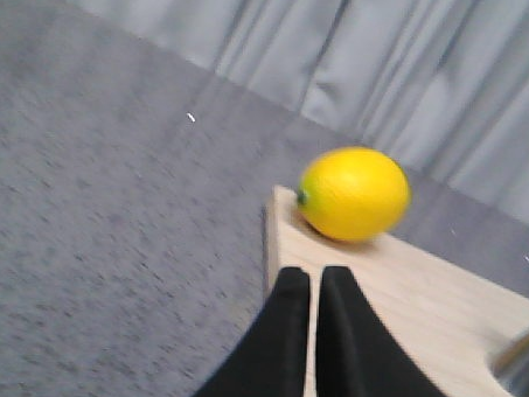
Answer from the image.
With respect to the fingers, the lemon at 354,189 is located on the right.
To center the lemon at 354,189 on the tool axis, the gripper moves 2.8 cm to the right and 8.9 cm down.
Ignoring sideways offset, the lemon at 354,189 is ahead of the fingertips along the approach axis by 24.5 cm.
